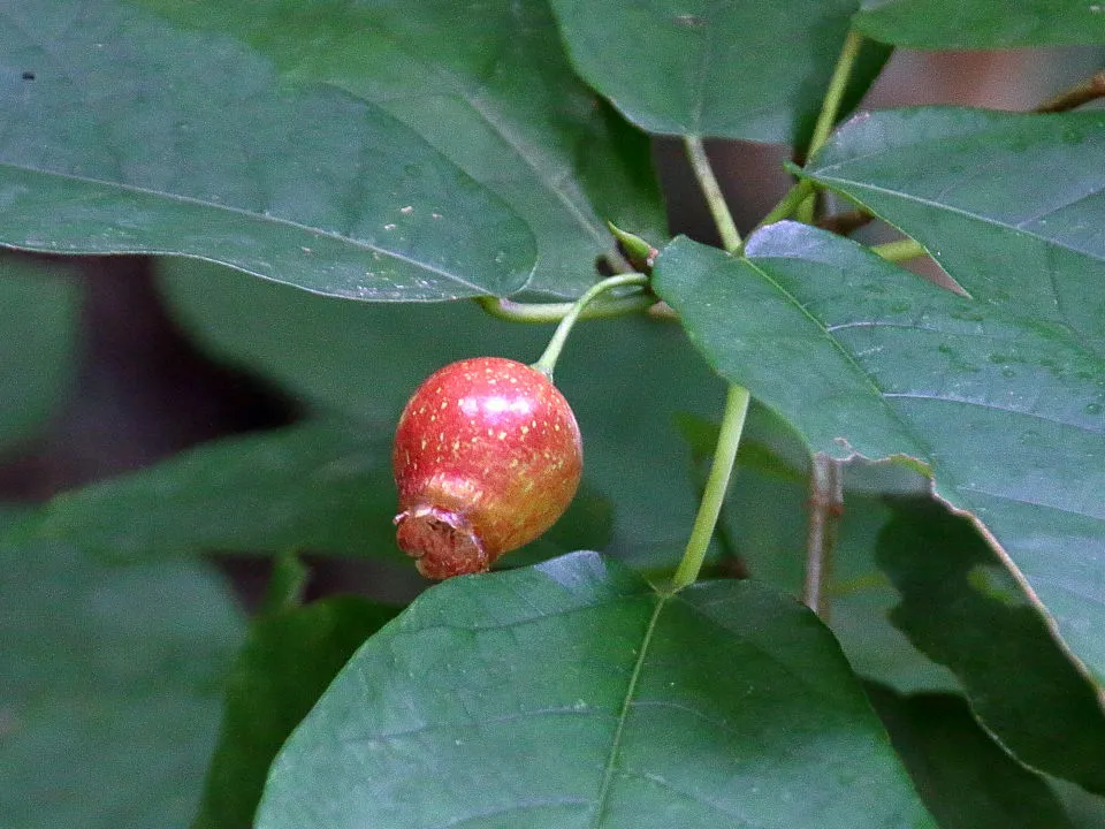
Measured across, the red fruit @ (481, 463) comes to 0.018m.
